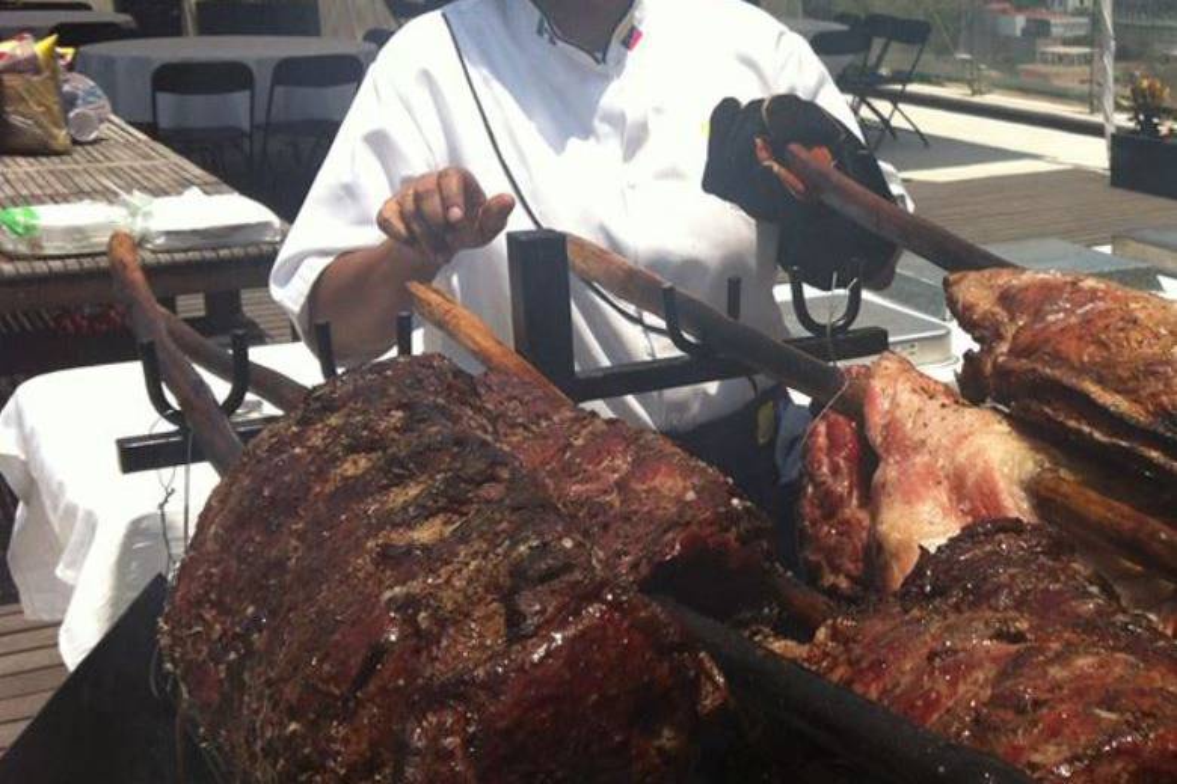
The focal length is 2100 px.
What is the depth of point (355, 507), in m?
1.375
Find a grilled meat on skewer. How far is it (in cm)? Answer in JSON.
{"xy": [924, 487], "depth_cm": 156.5}
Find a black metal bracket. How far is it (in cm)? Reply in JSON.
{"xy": [649, 376], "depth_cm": 181.1}
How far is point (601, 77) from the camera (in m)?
2.200
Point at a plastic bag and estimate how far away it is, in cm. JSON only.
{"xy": [202, 220], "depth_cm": 368.3}
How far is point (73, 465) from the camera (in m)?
2.538
